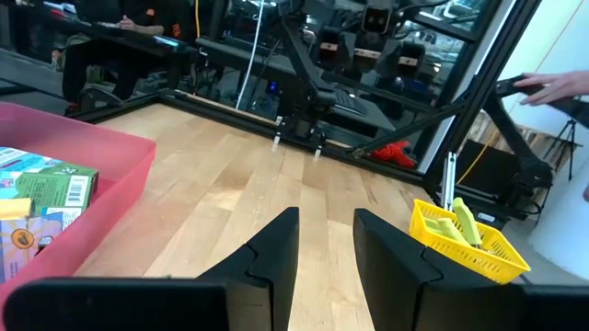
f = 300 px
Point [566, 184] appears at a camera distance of 10.5 ft.
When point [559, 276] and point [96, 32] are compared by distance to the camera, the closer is point [96, 32].
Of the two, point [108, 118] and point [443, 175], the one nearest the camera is point [108, 118].
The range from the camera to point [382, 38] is 1.7 ft.
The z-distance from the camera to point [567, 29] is 8.0 ft.
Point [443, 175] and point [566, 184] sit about 11.7 ft from each other.
